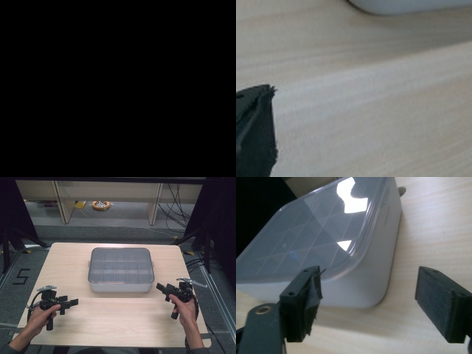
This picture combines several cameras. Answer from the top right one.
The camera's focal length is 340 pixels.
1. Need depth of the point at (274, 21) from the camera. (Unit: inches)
approx. 7.4 in
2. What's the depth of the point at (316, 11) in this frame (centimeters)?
approx. 20.4 cm
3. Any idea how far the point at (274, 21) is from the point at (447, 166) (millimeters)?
approx. 126 mm
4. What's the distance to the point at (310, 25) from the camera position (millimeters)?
approx. 197 mm
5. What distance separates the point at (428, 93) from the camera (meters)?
approx. 0.211 m
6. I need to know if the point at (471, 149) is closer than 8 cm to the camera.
nope
